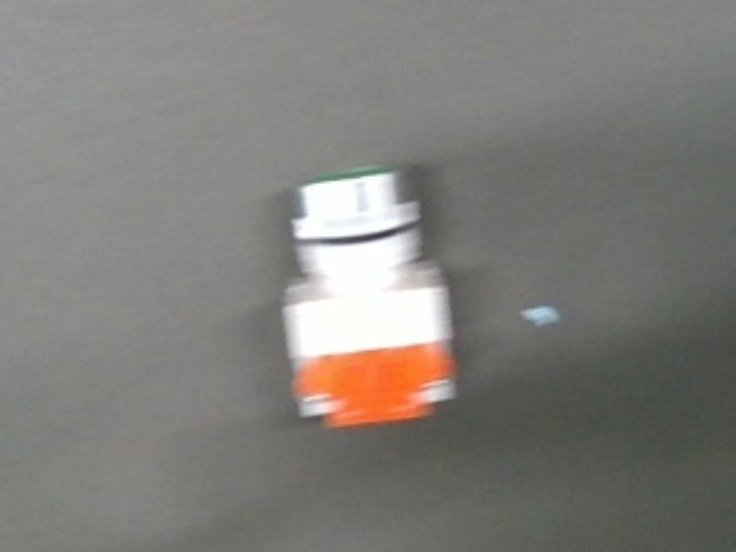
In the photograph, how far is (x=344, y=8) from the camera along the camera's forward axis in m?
0.236

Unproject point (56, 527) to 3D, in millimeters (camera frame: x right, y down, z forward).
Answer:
(-94, 76, 268)

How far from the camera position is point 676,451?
0.270m

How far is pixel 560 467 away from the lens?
270 millimetres

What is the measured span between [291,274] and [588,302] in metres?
0.085

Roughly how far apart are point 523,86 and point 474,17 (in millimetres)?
23

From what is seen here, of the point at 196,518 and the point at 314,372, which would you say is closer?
the point at 314,372

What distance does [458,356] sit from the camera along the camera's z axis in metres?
0.260

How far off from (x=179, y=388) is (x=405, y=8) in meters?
0.123

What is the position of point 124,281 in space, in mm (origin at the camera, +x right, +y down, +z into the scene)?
(-69, 2, 251)

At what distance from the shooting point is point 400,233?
0.231 meters

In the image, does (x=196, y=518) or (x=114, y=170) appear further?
(x=196, y=518)

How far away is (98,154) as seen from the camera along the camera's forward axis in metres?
0.242

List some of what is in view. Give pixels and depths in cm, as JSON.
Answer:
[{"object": "orange block", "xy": [368, 295], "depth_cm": 22.7}]

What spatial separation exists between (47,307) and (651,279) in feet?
0.561

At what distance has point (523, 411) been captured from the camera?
0.871 feet

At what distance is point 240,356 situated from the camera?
258mm
